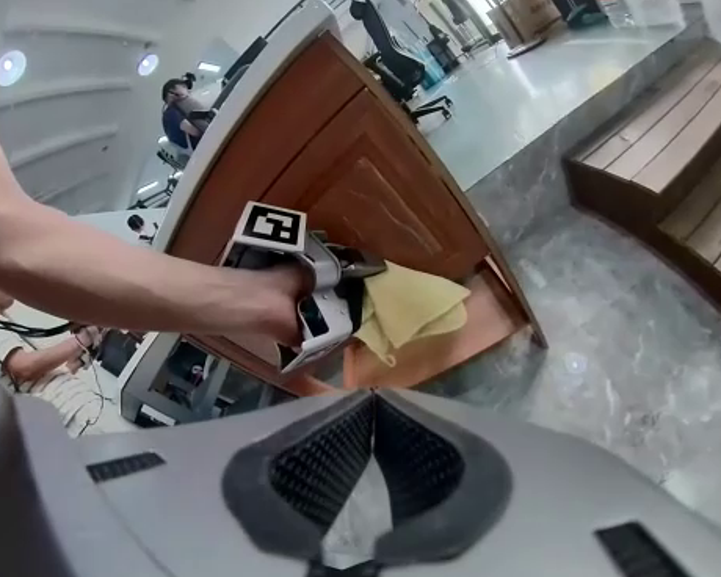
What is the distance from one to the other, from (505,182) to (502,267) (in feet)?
1.455

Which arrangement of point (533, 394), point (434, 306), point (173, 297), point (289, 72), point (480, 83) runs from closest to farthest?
point (173, 297), point (289, 72), point (434, 306), point (533, 394), point (480, 83)

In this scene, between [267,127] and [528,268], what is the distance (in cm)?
77.9

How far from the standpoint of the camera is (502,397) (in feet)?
1.726

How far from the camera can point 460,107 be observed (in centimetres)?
127.8

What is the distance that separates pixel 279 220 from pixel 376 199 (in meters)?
0.122

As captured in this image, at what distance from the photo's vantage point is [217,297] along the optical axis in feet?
0.567

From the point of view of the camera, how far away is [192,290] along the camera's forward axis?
163mm

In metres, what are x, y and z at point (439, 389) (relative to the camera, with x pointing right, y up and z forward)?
(0.235, -0.309, 0.672)

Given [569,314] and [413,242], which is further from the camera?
[569,314]

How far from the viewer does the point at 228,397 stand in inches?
51.04

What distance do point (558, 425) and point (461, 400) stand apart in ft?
0.865

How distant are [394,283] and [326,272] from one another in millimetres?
116

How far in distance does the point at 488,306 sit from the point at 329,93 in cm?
56.4

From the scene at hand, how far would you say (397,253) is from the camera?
0.332 meters

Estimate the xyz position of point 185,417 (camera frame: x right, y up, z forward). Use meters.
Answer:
(-0.690, -0.514, 0.773)

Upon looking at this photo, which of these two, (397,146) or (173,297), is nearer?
(173,297)

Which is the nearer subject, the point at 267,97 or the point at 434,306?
the point at 267,97

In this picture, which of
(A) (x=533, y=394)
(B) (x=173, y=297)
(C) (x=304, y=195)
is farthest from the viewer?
(A) (x=533, y=394)

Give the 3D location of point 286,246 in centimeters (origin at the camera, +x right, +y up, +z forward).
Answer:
(-6.9, 3.8, 21.2)

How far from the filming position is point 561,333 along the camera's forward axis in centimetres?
48.6

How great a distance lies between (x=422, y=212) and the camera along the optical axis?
29.0 centimetres

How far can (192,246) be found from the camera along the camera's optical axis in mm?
320
